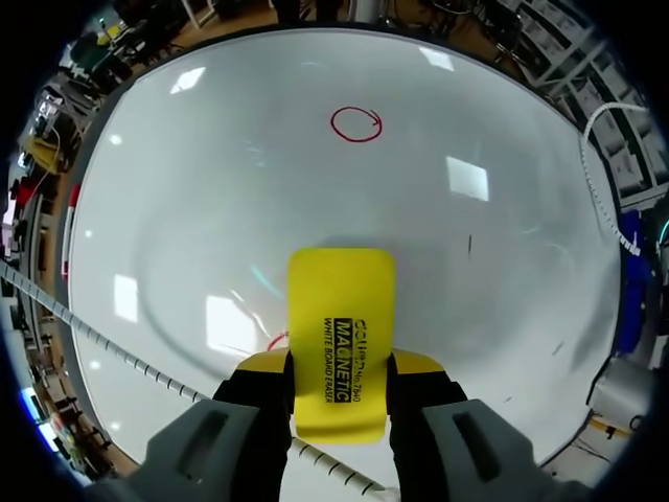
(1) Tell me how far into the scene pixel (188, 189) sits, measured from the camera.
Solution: 5.0 in
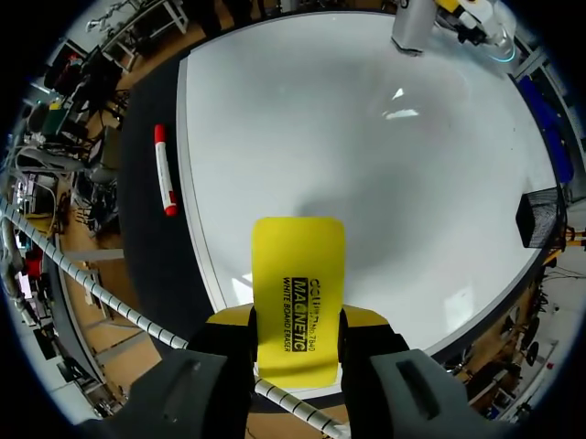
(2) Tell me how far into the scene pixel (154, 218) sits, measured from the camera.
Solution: 7.8 in
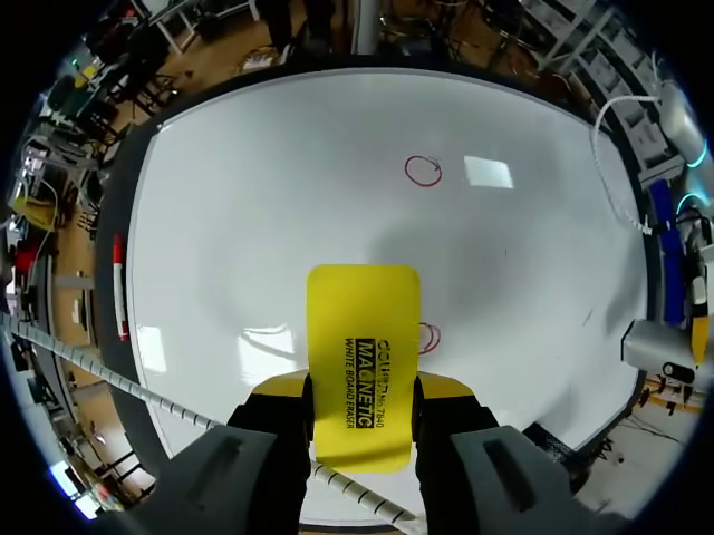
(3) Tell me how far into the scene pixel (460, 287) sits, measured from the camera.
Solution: 7.7 in
